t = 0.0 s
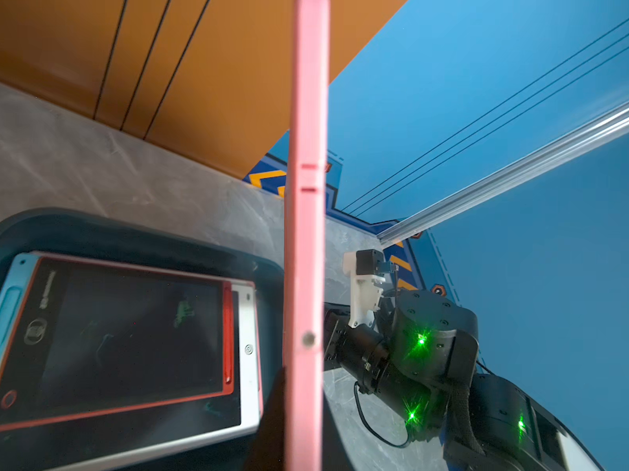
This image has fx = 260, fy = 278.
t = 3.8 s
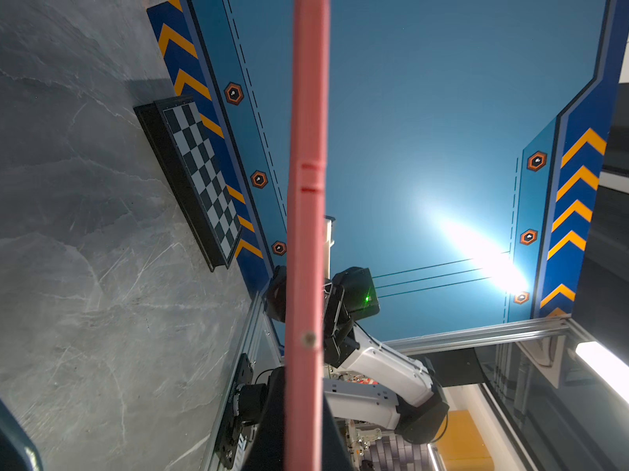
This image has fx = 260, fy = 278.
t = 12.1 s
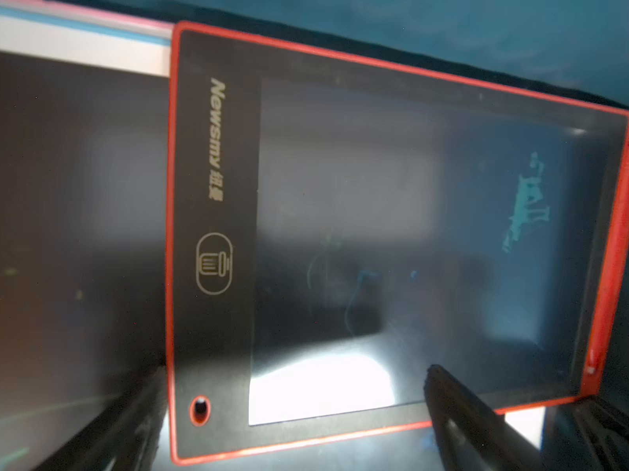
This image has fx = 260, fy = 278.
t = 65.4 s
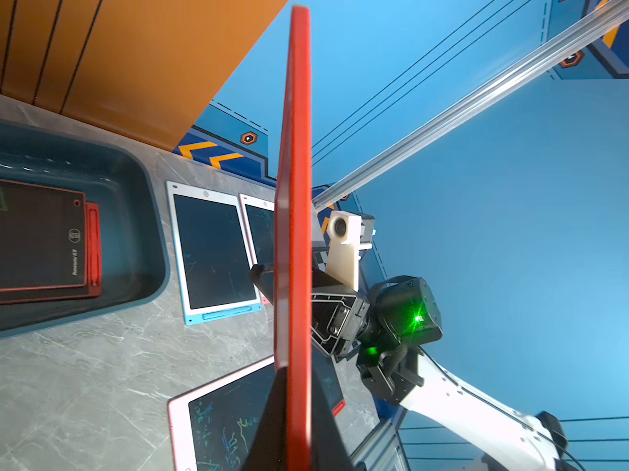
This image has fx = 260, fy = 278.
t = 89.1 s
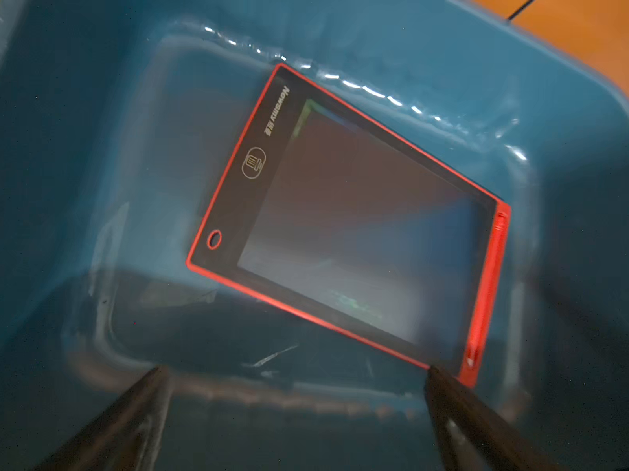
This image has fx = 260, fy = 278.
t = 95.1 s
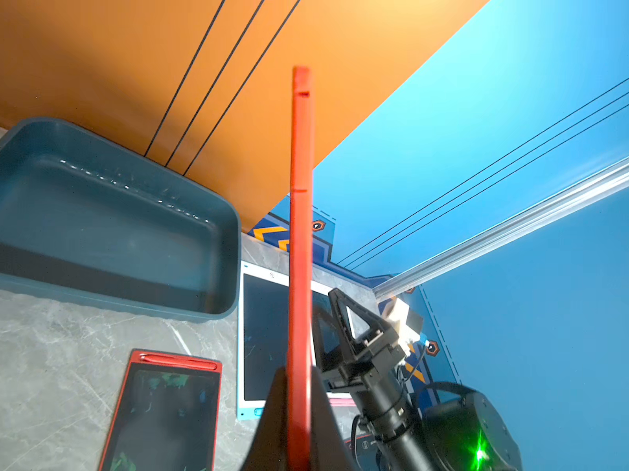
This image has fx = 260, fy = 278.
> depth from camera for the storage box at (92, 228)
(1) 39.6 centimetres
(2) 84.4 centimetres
(1)
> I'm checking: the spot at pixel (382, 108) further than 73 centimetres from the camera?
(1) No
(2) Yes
(1)
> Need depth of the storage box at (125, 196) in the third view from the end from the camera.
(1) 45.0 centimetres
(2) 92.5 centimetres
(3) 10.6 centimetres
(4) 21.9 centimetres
(1)
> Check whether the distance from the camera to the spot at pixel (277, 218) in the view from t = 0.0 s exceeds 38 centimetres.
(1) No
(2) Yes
(2)
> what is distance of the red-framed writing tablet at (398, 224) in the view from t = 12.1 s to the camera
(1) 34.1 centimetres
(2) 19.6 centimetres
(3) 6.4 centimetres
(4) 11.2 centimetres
(4)
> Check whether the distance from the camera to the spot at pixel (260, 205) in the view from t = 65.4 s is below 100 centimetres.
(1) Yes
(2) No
(1)
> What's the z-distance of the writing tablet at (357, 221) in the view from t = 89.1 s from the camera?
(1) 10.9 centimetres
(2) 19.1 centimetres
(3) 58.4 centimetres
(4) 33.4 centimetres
(2)
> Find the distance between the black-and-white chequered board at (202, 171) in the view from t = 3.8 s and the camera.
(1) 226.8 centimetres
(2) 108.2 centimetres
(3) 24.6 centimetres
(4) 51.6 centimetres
(4)
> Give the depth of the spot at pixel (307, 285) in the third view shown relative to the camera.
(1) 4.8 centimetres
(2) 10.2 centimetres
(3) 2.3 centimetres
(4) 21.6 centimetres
(2)
